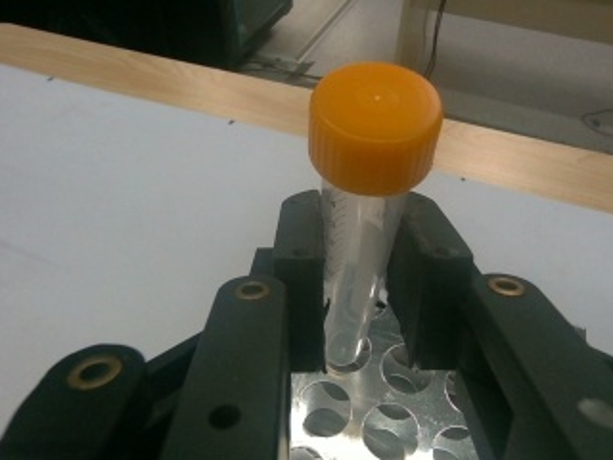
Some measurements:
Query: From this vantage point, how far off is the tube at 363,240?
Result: 7.5 cm
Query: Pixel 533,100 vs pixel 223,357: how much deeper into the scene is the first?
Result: 149.6 cm
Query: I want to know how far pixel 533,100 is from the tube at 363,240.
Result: 178.2 cm
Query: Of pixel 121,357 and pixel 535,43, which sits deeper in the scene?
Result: Pixel 535,43
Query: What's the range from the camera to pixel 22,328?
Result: 24.4 cm
